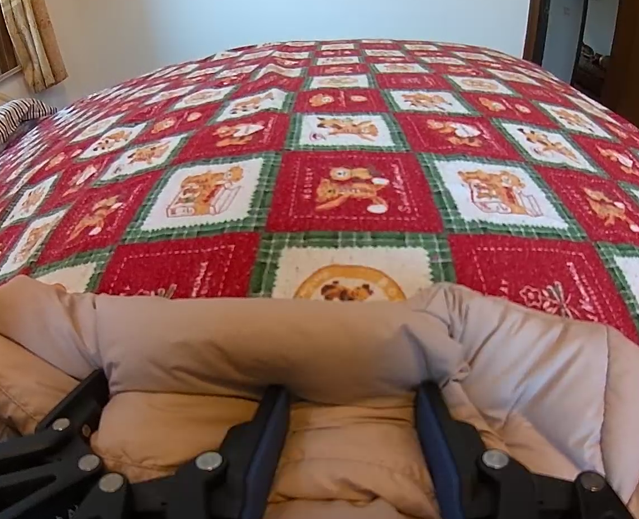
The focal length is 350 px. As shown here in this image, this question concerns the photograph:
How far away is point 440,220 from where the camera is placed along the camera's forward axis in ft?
0.582

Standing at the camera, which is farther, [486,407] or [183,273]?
[183,273]

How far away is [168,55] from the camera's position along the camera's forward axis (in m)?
1.425

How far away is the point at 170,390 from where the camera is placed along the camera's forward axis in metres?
0.104

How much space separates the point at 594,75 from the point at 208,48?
11.637 ft

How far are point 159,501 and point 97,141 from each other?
1.588ft

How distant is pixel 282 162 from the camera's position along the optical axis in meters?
0.236

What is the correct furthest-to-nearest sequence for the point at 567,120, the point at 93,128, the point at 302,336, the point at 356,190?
the point at 93,128 → the point at 567,120 → the point at 356,190 → the point at 302,336

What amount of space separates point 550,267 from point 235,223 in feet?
0.558

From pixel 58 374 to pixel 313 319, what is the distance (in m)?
0.117

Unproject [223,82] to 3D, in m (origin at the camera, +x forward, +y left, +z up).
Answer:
(0.487, 0.157, 0.289)

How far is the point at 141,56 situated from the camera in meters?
1.394

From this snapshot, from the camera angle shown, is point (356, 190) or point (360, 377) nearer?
point (360, 377)

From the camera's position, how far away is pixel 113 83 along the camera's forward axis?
4.741 feet

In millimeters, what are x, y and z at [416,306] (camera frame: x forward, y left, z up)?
(111, -32, -16)

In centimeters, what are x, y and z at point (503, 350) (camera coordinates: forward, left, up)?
(9.8, -6.0, -2.8)

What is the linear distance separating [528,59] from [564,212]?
1976mm

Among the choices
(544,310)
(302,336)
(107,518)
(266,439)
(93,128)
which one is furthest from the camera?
(93,128)

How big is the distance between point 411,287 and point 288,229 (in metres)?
0.072

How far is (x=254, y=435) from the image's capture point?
80 mm

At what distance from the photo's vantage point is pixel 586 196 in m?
0.194

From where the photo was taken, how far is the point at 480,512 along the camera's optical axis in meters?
0.052
